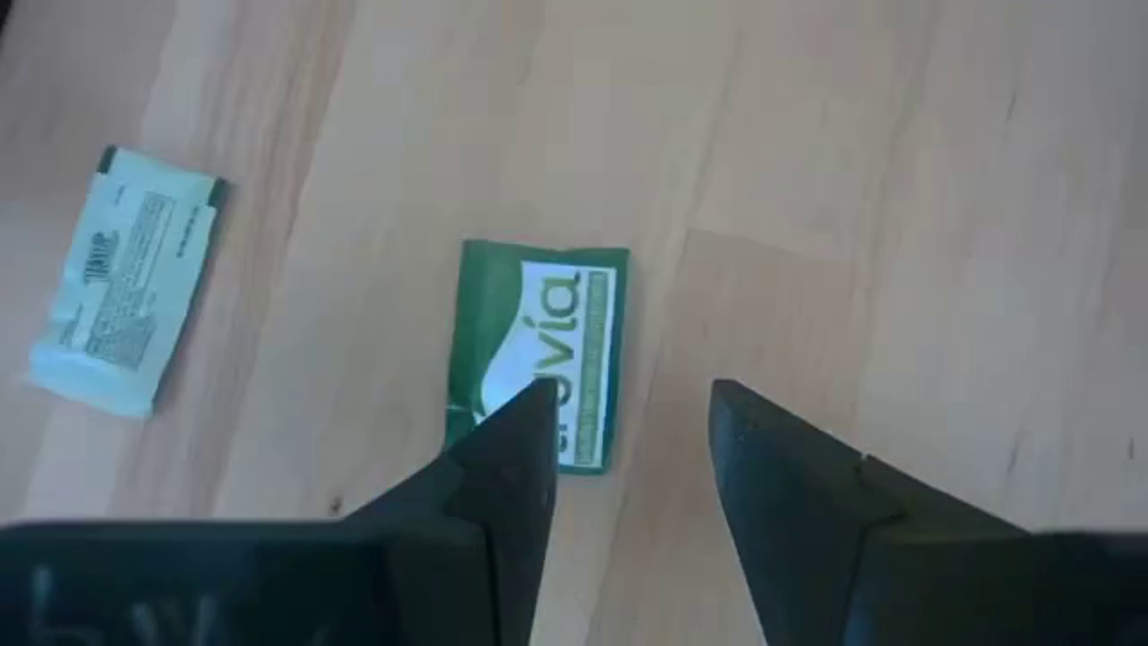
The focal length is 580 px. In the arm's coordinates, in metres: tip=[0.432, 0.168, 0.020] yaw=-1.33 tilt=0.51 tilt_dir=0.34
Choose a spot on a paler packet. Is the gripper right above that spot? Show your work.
Paler packet: at (124, 286)
Where the gripper would land: (630, 416)
Error right in the picture ≈ -0.124 m
Error up in the picture ≈ 0.031 m
Picture right, in the arm's axes = (cos(yaw), sin(yaw)) = (cos(-1.33), sin(-1.33)) = (0.238, -0.971)
Picture up, in the arm's axes = (-sin(yaw), cos(yaw)) = (0.971, 0.238)
Move = error right × picture right + error up × picture up = -0.124 × (0.238, -0.971) + 0.031 × (0.971, 0.238) = (0.001, 0.128) m
Target = tip + move = (0.432, 0.168) + (0.001, 0.128) = (0.433, 0.296) m
Distance to move = √(0.001² + 0.128²) = 0.128 m
Lined up (within 0.02 m)? 0.128 ≥ 0.02, so no
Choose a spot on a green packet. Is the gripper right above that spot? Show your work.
Green packet: at (537, 350)
Where the gripper would land: (630, 416)
Error right in the picture ≈ -0.022 m
Error up in the picture ≈ 0.015 m
Picture right, in the arm's axes = (cos(yaw), sin(yaw)) = (cos(-1.33), sin(-1.33)) = (0.238, -0.971)
Picture up, in the arm's axes = (-sin(yaw), cos(yaw)) = (0.971, 0.238)
Move = error right × picture right + error up × picture up = -0.022 × (0.238, -0.971) + 0.015 × (0.971, 0.238) = (0.009, 0.025) m
Target = tip + move = (0.432, 0.168) + (0.009, 0.025) = (0.441, 0.193) m
Distance to move = √(0.009² + 0.025²) = 0.027 m
Lined up (within 0.02 m)? 0.027 ≥ 0.02, so no
